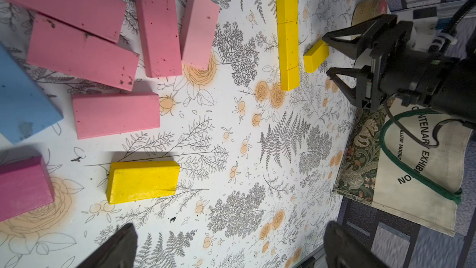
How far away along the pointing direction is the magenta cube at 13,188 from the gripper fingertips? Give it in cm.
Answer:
2.8 cm.
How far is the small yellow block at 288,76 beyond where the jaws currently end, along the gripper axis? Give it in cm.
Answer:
22.3 cm.
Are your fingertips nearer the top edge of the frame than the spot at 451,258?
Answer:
Yes.
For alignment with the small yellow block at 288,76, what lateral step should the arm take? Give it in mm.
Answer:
Right by 91 mm.
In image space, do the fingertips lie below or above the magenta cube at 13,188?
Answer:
Below.
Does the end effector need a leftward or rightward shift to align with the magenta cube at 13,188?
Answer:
Left.
